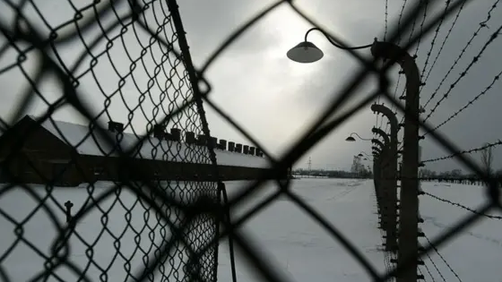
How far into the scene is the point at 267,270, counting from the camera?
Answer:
4.40 m.
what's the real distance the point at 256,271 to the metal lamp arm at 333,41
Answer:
2.77 m.
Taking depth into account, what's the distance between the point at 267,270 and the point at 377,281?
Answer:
1.22 m.
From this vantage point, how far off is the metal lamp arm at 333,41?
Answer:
4.29 m.
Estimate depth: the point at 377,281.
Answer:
4.19 m.
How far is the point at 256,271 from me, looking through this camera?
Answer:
4.39 m.
